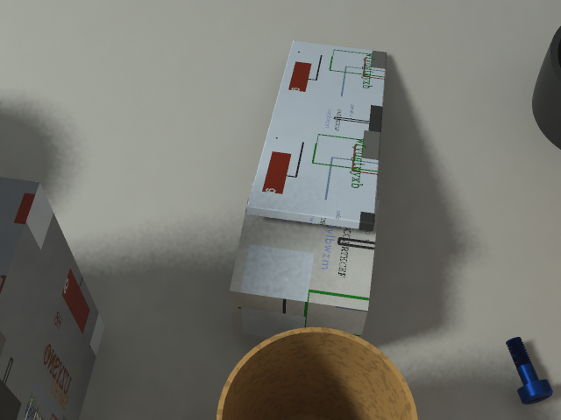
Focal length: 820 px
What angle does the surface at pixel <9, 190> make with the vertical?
90°

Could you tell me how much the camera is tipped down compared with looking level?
60°

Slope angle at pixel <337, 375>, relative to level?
87°

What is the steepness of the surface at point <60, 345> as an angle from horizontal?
90°

